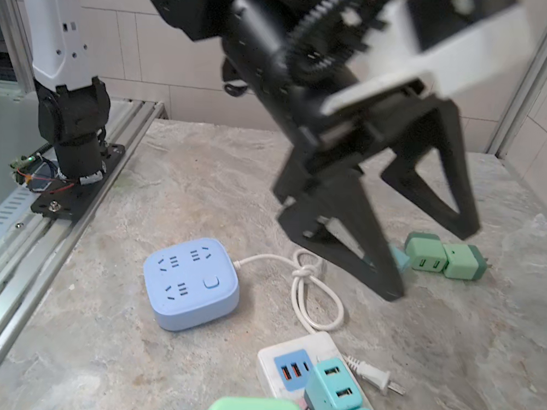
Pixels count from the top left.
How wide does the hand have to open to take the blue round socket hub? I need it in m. 0.097 m.
